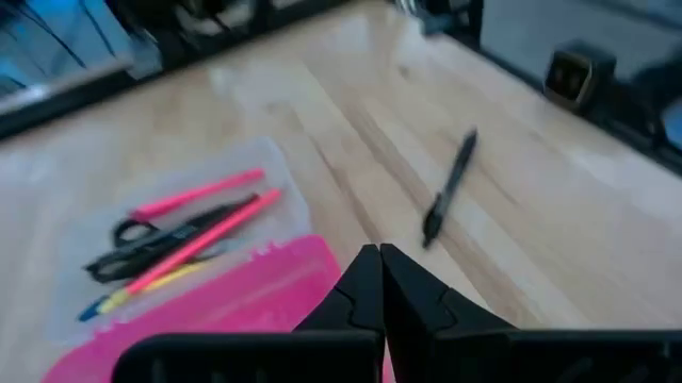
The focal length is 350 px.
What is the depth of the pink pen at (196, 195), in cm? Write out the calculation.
Real size ≈ 13.2 cm
Endpoints: (132, 217), (264, 173)
Size in the image = √((264 - 132)² + (217 - 173)²) = 139 px
Distance from the camera = focal length × real size / size in the image = 350 × 13.2 / 139 = 33.2 cm
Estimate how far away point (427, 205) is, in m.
0.30
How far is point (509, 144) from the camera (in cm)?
32.3
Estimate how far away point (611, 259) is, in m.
0.24
